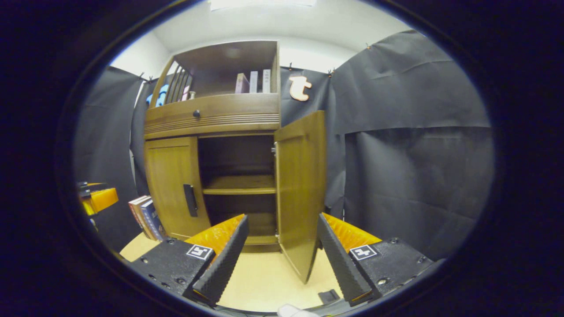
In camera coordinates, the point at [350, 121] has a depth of 904mm.
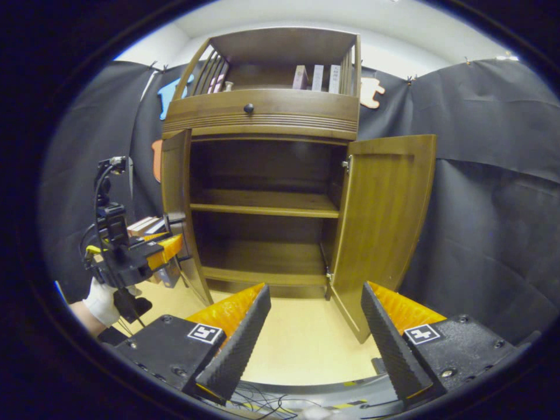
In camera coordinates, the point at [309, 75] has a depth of 539mm.
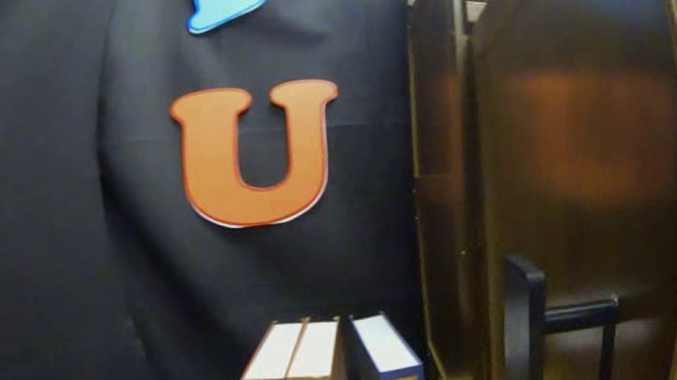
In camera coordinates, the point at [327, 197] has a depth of 802mm.
